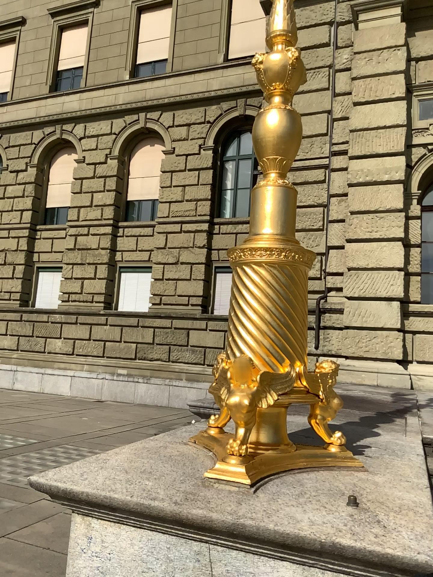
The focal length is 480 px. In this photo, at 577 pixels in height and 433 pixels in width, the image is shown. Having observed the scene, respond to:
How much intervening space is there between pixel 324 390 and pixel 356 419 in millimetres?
1160

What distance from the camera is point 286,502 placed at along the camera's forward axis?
64.7 inches

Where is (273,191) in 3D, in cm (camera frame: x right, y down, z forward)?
(26, -42, 221)

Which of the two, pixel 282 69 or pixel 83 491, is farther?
pixel 282 69

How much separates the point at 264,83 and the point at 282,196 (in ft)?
2.08

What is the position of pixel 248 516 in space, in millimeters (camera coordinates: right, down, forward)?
(104, 753, 1546)

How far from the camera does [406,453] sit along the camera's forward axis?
8.20ft

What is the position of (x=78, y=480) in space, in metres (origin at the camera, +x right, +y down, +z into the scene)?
(-0.52, 0.75, 1.83)

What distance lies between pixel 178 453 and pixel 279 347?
0.69 m

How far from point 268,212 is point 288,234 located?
0.46 feet

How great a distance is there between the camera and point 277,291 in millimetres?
2164

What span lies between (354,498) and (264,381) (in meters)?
0.55

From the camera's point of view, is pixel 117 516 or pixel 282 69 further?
pixel 282 69

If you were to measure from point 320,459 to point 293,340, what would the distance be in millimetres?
535

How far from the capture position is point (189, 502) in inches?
65.2

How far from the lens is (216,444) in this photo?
229 cm

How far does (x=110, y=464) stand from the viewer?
6.61 ft

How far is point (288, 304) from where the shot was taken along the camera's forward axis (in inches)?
85.7

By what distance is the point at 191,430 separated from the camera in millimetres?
2686

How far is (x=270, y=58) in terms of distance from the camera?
2424 millimetres
